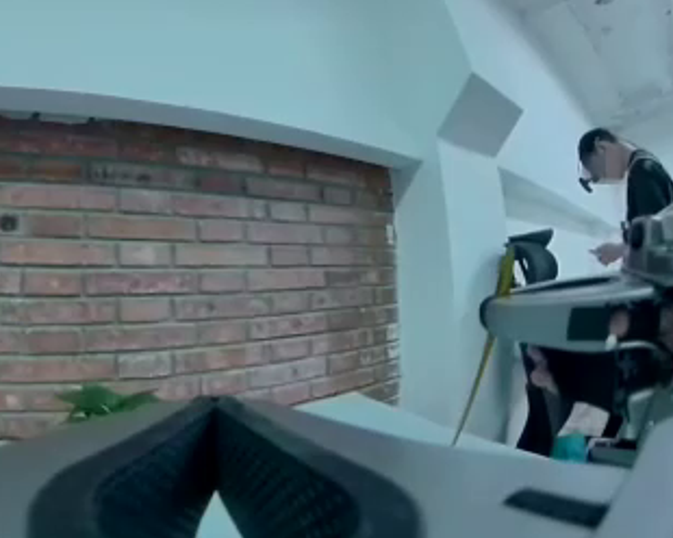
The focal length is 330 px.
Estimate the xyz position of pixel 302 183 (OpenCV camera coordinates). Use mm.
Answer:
(-84, -231, 871)

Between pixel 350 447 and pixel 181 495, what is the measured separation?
0.051 metres

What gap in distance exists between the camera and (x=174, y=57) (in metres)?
0.506

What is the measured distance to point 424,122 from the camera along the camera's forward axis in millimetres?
989

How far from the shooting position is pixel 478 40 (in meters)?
0.966

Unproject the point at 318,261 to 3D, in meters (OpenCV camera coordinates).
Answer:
(-0.048, -0.020, 0.890)

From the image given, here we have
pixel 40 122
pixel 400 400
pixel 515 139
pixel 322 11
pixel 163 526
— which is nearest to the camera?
pixel 163 526

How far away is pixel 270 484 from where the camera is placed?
8.0 centimetres

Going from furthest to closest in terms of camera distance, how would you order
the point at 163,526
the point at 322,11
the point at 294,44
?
the point at 322,11
the point at 294,44
the point at 163,526

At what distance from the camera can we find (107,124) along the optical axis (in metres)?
0.529

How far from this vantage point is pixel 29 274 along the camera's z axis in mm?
428

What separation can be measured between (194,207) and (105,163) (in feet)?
0.715

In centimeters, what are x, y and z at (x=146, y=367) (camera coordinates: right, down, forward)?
(-37.2, 21.4, 58.0)

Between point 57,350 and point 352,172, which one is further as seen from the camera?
point 352,172

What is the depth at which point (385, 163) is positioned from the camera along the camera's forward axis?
101.3cm

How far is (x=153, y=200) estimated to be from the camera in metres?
0.599

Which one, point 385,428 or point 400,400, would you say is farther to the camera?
point 400,400

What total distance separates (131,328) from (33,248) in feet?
0.836

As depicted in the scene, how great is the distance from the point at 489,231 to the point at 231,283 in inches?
34.38

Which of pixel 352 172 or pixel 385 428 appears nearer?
pixel 385 428

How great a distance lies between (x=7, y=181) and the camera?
394 millimetres

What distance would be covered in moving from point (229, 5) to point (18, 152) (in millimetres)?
581

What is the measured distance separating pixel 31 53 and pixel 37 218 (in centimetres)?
31.6
